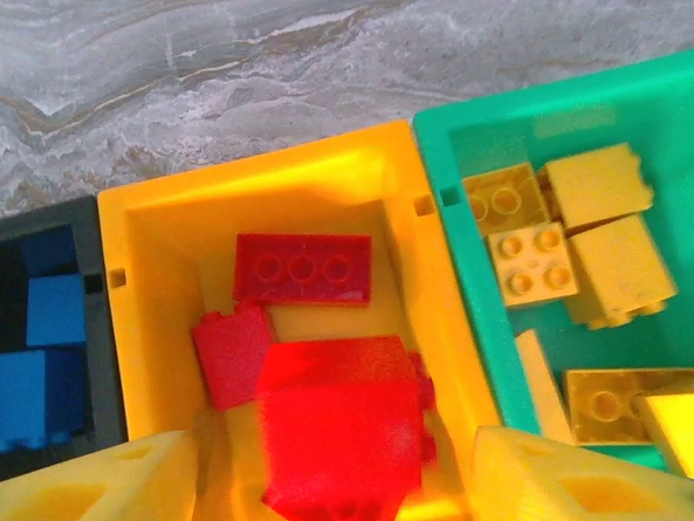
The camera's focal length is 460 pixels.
In this frame rotated by 180 degrees, is the blue lego at (29, 391) to the right or left of the yellow brick at (604, 418)?
Answer: Right.
From this camera angle, which side of the blue lego at (29, 391) should you avoid searching to find the yellow brick at (604, 418): left or right?
Answer: Left.
Suppose a check flags an error unless the yellow lego at (528, 256) sits right of the gripper from the camera's view. Would the check pass?
Answer: Yes.
